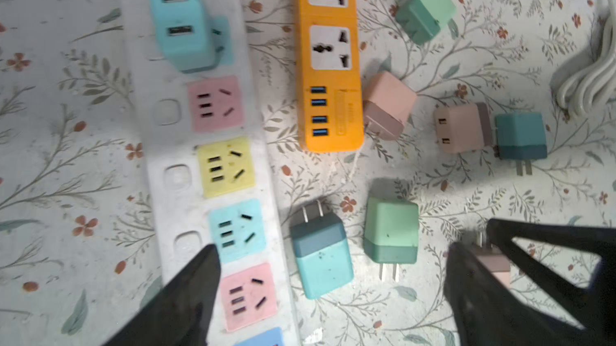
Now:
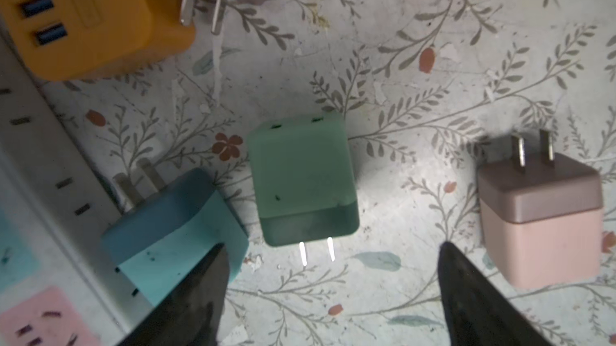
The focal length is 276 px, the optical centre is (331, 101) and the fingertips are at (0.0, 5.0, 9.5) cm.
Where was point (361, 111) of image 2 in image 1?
[416, 202]
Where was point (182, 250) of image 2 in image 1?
[336, 255]
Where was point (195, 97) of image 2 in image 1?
[340, 174]
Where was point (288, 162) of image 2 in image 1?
[395, 218]
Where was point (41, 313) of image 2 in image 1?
[251, 279]
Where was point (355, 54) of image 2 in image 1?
[416, 173]
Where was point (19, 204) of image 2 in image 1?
[270, 209]
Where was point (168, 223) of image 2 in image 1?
[335, 237]
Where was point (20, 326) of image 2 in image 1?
[235, 287]
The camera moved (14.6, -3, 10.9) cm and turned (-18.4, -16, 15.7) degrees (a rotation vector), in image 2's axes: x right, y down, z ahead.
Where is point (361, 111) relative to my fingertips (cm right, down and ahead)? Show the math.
Match in image 1: (416, 202)
Lens distortion: small
With the camera's turn undone = (416, 202) rotated by (18.4, 16, -15.7) degrees = (519, 77)
Disparity in x = 519 - 361 = 158 px
Pixels from centre = 519 - 331 = 188 px
Depth = (focal length * move right - pixels from centre * move ahead) / disparity = (276 * 14.6 - 188 * 10.9) / 158 = (4029.6 - 2049.2) / 158 = 1980.4 / 158 = 12.5 cm
Right of the camera = (x - centre x) * depth / focal length = (361 - 331) * 12.5 / 276 = 1.4 cm
Down from the camera = (y - centre y) * depth / focal length = (111 - 101) * 12.5 / 276 = 0.5 cm
Offset = (right, down, depth) - fingertips = (1.4, 0.5, 12.5) - (0.0, 5.0, 9.5) = (1.4, -4.5, 3.0) cm
Is that point where the fingertips would close? no
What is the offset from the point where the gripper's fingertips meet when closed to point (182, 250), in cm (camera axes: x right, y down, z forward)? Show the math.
Match in image 1: (336, 255)
Lens distortion: small
With the camera's turn undone = (336, 255) rotated by (18.4, 16, -15.7) degrees = (439, 143)
Disparity in x = 439 - 182 = 257 px
Pixels from centre = 439 - 331 = 108 px
Depth = (focal length * move right - pixels from centre * move ahead) / disparity = (276 * 14.6 - 108 * 10.9) / 257 = (4029.6 - 1177.2) / 257 = 2852.4 / 257 = 11.1 cm
Right of the camera ~ -6.0 cm
Down from the camera ~ 5.6 cm
Offset = (right, down, depth) - fingertips = (-6.0, 5.6, 11.1) - (0.0, 5.0, 9.5) = (-6.0, 0.6, 1.6) cm
Is that point where the fingertips would close? no
